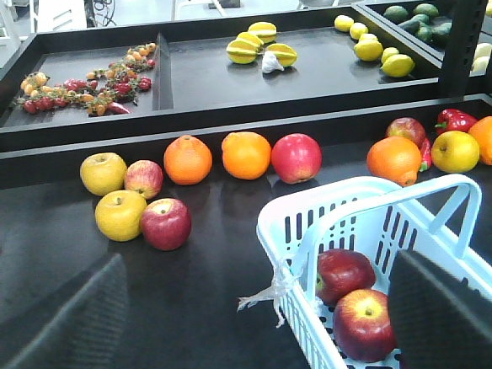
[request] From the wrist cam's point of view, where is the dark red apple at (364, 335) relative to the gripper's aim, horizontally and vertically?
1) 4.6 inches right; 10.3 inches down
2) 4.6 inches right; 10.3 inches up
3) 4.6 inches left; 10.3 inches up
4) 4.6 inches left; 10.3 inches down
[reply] 1)
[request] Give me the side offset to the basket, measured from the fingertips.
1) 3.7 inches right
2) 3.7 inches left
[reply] 1)
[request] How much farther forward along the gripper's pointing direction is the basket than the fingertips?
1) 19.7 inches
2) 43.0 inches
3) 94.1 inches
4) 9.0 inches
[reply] 4)
